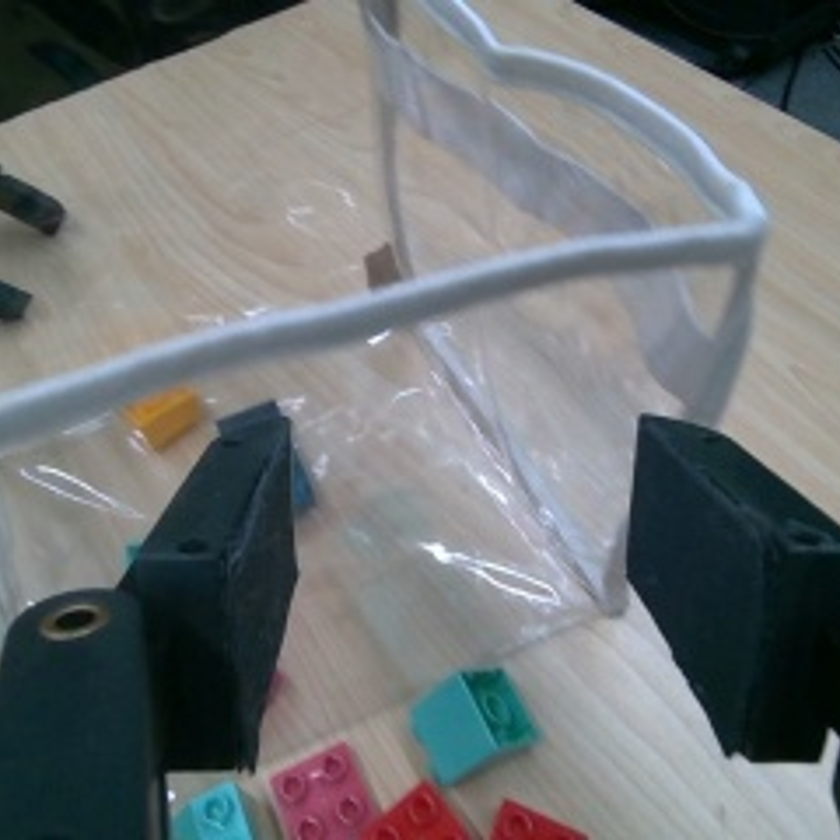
If the teal brick at pixel column 470, row 719 is dragged toward the orange duplo brick at pixel column 162, row 428, which side of the teal brick at pixel column 470, row 719 trails, left or right? right
In this photo, which edge of the orange duplo brick at pixel column 162, row 428 faces toward the teal brick at pixel column 470, row 719: left or right? right
